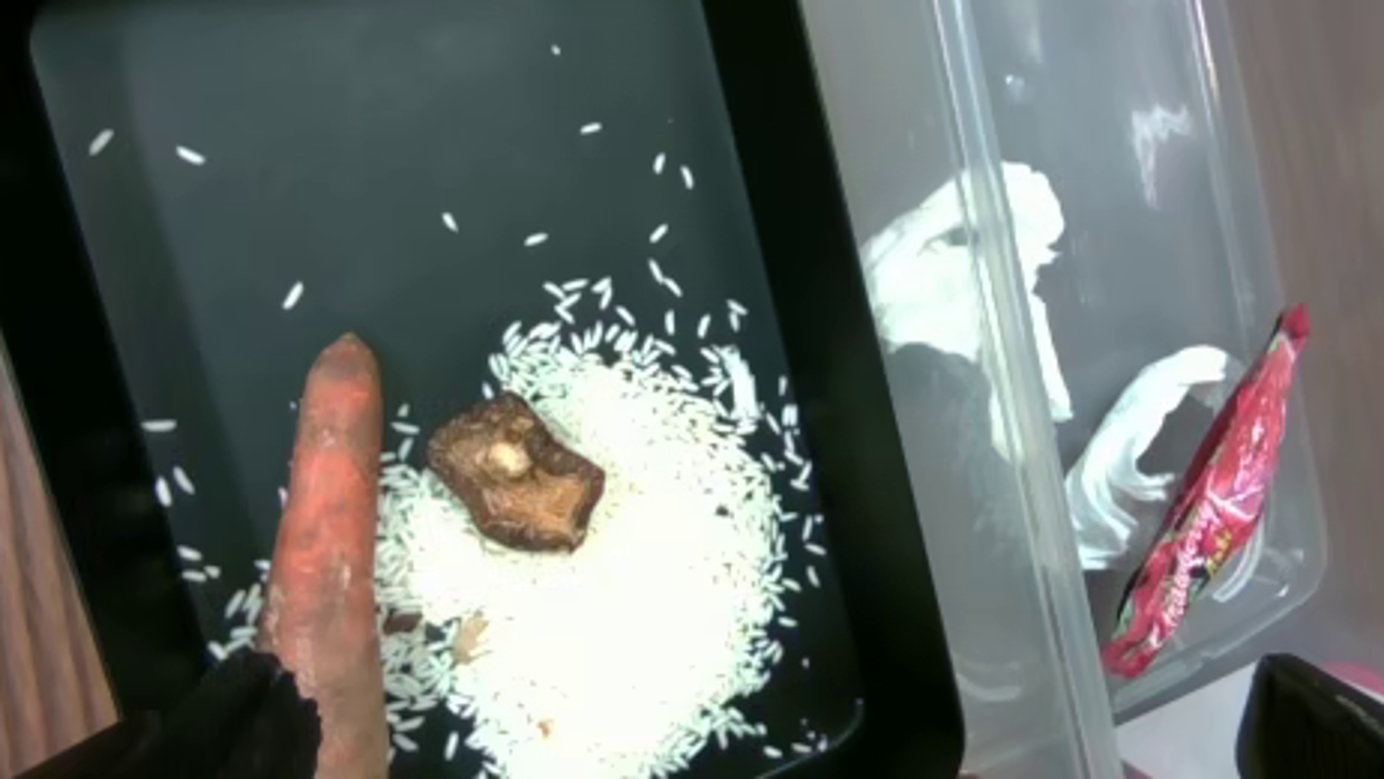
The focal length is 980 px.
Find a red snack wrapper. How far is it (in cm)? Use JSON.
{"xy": [1217, 507], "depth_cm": 30.8}
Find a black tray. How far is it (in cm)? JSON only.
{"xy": [360, 16], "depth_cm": 24.5}
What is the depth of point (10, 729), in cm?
21.8
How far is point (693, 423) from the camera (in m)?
0.277
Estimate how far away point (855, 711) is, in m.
0.298
